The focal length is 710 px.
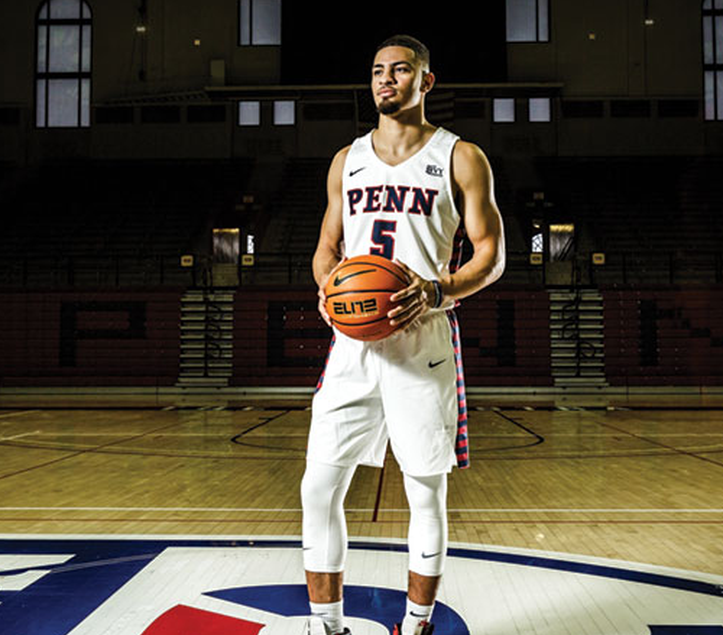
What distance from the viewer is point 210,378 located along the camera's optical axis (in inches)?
467

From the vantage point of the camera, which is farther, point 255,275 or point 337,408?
point 255,275

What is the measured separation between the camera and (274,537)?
309cm

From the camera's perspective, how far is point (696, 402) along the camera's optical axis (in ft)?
31.6

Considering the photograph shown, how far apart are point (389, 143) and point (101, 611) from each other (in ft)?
5.31

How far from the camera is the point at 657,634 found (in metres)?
1.97

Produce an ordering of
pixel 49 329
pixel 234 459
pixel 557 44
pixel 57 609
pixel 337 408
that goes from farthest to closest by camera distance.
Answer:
pixel 557 44
pixel 49 329
pixel 234 459
pixel 57 609
pixel 337 408

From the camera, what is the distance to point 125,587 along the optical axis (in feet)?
7.86

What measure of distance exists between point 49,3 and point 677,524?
1875cm

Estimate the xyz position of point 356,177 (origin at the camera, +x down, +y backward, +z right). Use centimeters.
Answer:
(-38, -192, -1)

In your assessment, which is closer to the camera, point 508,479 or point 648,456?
point 508,479

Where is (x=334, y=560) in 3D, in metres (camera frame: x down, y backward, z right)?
(0.61, -1.80, -0.07)

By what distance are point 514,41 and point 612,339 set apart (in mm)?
8415

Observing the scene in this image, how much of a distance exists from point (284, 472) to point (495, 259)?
10.5 feet

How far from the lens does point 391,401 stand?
178 cm

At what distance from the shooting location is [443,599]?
7.46 feet

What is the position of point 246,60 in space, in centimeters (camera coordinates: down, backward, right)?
(-609, -1673, -271)

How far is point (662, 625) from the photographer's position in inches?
79.8

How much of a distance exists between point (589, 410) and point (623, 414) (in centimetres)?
63

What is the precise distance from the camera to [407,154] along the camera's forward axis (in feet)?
6.24

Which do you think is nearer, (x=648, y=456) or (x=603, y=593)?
(x=603, y=593)

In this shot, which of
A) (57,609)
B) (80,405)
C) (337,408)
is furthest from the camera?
(80,405)

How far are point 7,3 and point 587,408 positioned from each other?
16485 mm
